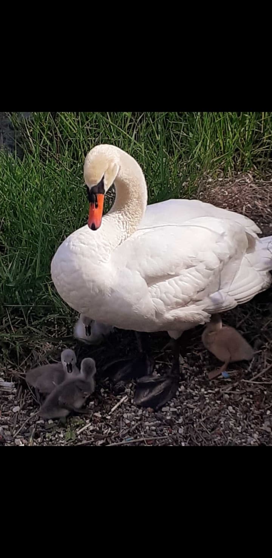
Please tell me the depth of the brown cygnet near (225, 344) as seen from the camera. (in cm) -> Around 262.8 centimeters.
